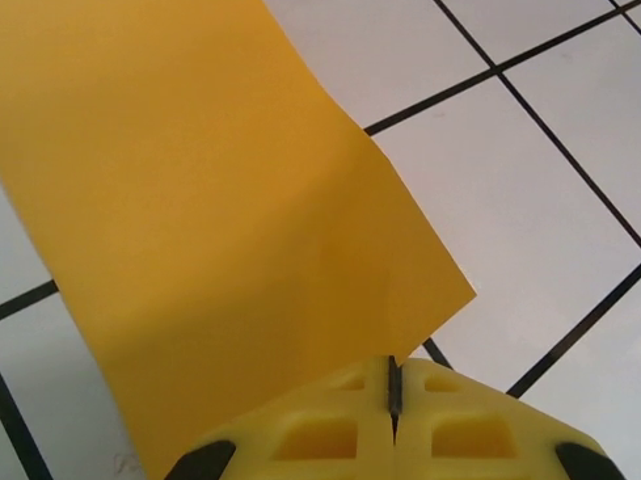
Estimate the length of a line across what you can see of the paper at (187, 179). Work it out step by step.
Real span ≈ 10.2 cm
Edges: (41, 253), (335, 105)
Span in the image = √((335 − 41)² + (253 − 105)²) = 329 px
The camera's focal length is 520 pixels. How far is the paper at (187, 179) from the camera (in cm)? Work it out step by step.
Depth = focal length × real span ÷ span in the image = 520 × 10.2 ÷ 329 = 16.1 cm
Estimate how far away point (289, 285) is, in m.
0.157
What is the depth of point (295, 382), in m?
0.146
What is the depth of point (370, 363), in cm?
8.7
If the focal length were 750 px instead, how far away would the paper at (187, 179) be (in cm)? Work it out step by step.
Depth = focal length × real span ÷ span in the image = 750 × 10.2 ÷ 329 = 23.3 cm
